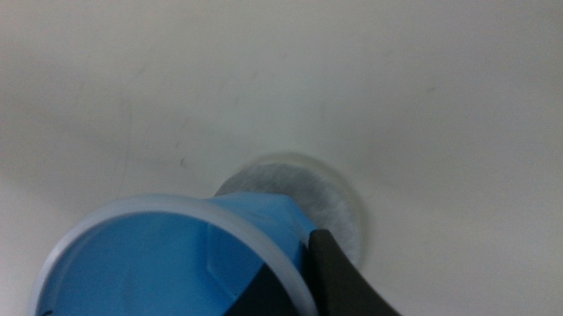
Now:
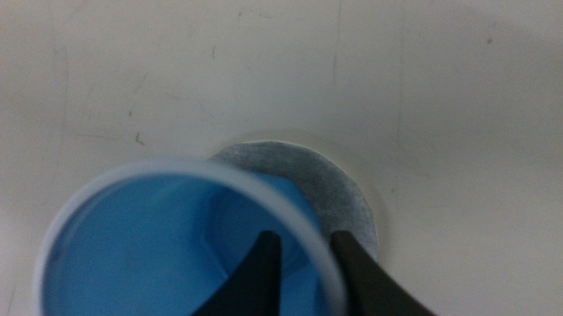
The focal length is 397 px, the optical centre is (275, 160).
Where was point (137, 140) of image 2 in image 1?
[181, 164]
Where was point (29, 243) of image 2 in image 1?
hidden
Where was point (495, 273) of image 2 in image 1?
[447, 257]
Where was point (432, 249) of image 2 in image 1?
[399, 240]
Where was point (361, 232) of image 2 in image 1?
[346, 227]
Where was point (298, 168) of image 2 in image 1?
[298, 182]
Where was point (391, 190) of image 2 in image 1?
[367, 197]
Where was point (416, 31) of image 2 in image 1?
[380, 82]
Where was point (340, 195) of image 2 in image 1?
[329, 200]
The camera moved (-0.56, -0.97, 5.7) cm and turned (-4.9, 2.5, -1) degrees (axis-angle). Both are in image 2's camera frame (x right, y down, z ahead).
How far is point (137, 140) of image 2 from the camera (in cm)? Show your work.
Match in image 1: (181, 164)
Lens distortion: small
Corrected for the turn = (181, 164) rotated by (4.9, -2.5, 1) degrees = (162, 128)
Shift in x = 162 - 137 = 25 px
Pixels from centre = 162 - 275 = -113 px
Depth = (focal length * move right - pixels from centre * move ahead) / shift = (397 * (-0.56) - (-113) * 5.7) / 25 = (-222.32 - (-644.1)) / 25 = 421.78 / 25 = 16.9 cm
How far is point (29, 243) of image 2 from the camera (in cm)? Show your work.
Match in image 1: hidden, so can't triangulate
Estimated depth: about 17.2 cm
